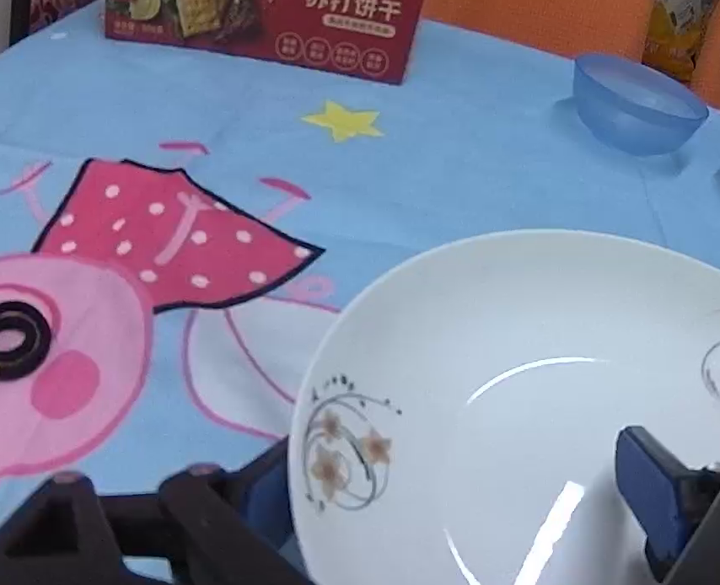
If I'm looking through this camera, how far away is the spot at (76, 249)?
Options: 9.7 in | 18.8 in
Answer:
9.7 in
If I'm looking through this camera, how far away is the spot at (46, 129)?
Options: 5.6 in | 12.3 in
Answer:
12.3 in
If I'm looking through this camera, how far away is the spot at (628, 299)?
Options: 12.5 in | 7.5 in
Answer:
7.5 in
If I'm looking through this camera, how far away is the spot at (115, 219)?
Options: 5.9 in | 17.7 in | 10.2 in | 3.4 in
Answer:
10.2 in
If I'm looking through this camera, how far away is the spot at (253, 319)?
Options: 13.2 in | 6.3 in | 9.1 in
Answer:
9.1 in
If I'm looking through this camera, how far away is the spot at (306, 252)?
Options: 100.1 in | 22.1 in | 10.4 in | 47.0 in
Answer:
10.4 in
